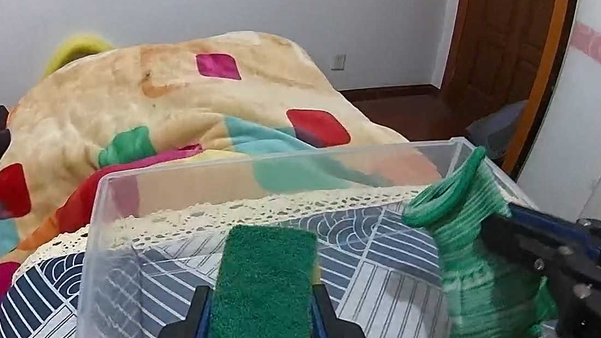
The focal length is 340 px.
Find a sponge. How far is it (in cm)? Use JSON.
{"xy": [260, 307], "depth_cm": 10.4}
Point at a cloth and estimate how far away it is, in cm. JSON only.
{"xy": [242, 94], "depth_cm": 54.7}
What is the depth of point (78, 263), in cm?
21.7
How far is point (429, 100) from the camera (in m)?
2.004
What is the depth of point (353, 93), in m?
1.851
